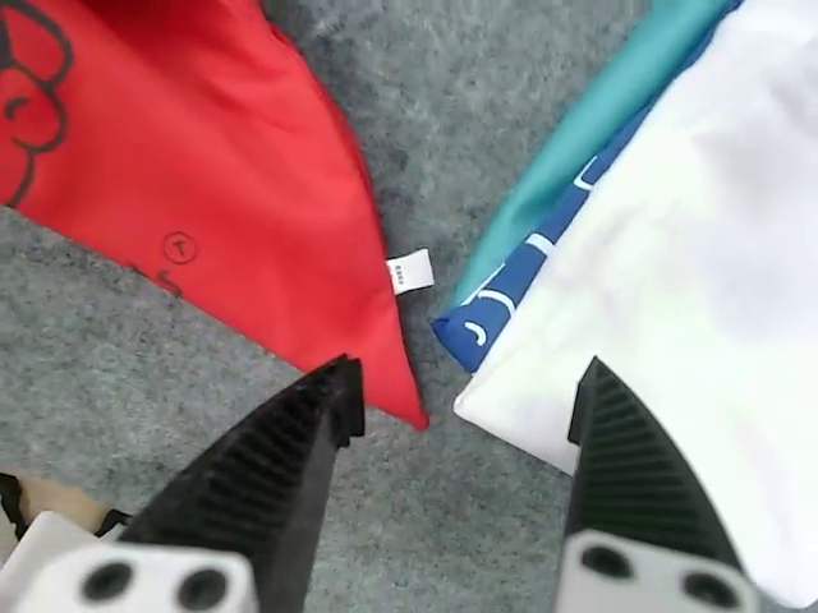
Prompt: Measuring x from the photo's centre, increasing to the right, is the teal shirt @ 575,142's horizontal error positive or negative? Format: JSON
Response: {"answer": "positive"}

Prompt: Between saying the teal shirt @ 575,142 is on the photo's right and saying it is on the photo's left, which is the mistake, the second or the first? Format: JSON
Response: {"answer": "the second"}

